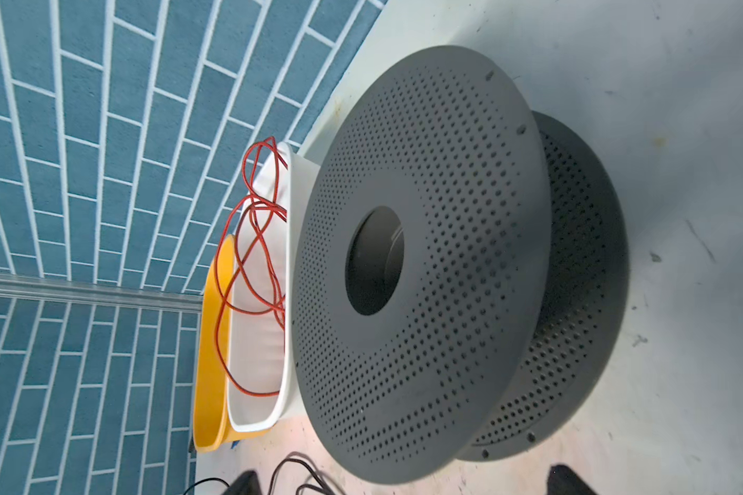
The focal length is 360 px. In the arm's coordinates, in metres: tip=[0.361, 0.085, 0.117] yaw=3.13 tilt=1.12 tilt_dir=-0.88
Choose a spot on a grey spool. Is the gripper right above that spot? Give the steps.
Grey spool: at (571, 343)
Where the gripper would land: (586, 450)
Offset right in the picture ≈ 0.002 m
Offset up in the picture ≈ 0.043 m
Picture right, in the arm's axes = (cos(yaw), sin(yaw)) = (cos(3.13), sin(3.13)) = (-1.000, 0.012)
Picture up, in the arm's axes = (-sin(yaw), cos(yaw)) = (-0.012, -1.000)
Move = offset right × picture right + offset up × picture up = 0.002 × (-1.000, 0.012) + 0.043 × (-0.012, -1.000) = (-0.003, -0.043) m
Target = tip + move = (0.361, 0.085) + (-0.003, -0.043) = (0.358, 0.042) m
Length of the move = √((-0.003)² + (-0.043)²) = 0.043 m
Lined up (within 0.02 m)? 0.043 ≥ 0.02, so no
